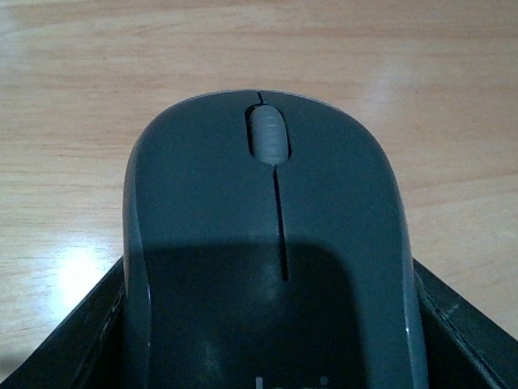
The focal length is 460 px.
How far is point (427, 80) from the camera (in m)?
0.183
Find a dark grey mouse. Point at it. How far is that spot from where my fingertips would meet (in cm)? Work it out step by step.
Where the fingertips would meet: at (260, 265), depth ≈ 10.0 cm
Dark grey mouse: at (271, 307), depth ≈ 7.3 cm
Ahead = object depth − fingertip depth = 7.3 − 10.0 = -2.7 cm
Right of the fingertips ≈ 0.0 cm
Down from the fingertips ≈ 0.1 cm
Straight-line distance = √(ahead² + right² + down²) = √((-2.7)² + 0.0² + 0.1²) = 2.7 cm
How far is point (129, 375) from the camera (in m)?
0.075
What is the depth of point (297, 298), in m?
0.074
